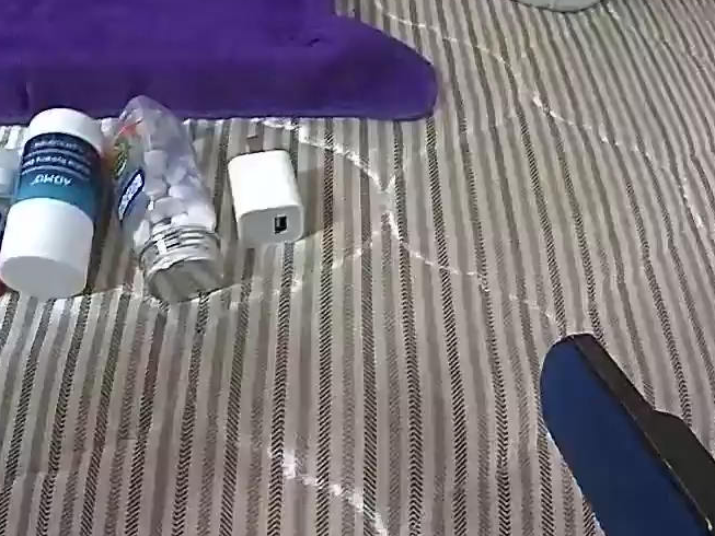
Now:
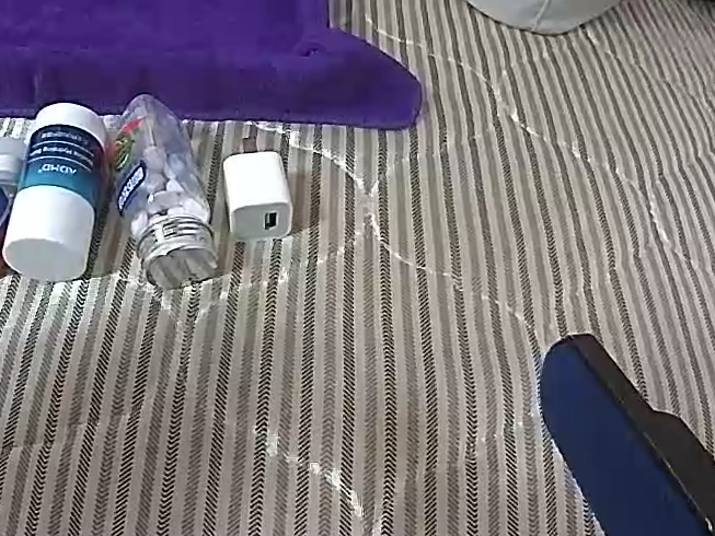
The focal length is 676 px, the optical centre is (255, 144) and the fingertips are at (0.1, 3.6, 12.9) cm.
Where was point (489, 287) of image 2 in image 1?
[517, 285]
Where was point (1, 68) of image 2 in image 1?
out of view
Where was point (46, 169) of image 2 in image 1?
[40, 180]
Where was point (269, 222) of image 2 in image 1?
[280, 226]
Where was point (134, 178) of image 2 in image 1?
[133, 186]
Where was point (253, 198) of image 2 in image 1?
[261, 202]
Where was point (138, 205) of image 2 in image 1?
[139, 213]
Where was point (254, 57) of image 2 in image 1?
[256, 51]
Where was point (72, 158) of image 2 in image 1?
[67, 167]
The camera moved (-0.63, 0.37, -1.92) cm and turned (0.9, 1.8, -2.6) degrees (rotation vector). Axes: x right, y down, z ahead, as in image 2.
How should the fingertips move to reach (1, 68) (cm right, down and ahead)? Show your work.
In image 1: out of view, so can't triangulate
Depth ≈ 31.7 cm
Right of the camera ≈ -12.6 cm
Down from the camera ≈ -3.8 cm
Offset = (right, down, depth) − fingertips = (-12.6, -3.8, 31.7) − (0.1, 3.6, 12.9) = (-12.7, -7.4, 18.8) cm
Would closing now pinch that exact spot? no
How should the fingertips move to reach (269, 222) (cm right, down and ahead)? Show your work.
In image 1: (280, 226)
Lens distortion: small
Corrected for the turn = (280, 226) rotated by (-0.9, -1.8, 2.6) degrees = (255, 237)
Parallax in y = 237 − 222 = 15 px
Pixels from centre = 237 − 144 = 93 px
Depth = (focal length × move down − pixels from centre × move ahead) / parallax = (676 × 0.37 − 93 × (-1.92)) / 15 = (250.12 − (-178.56)) / 15 = 428.68 / 15 = 28.6 cm
Right of the camera = (x − centre x) × depth / focal length = (269 − 255) × 28.6 / 676 = 0.6 cm
Down from the camera = (y − centre y) × depth / focal length = (222 − 144) × 28.6 / 676 = 3.3 cm
Offset = (right, down, depth) − fingertips = (0.6, 3.3, 28.6) − (0.1, 3.6, 12.9) = (0.5, -0.3, 15.7) cm
Would closing now pinch that exact spot? no
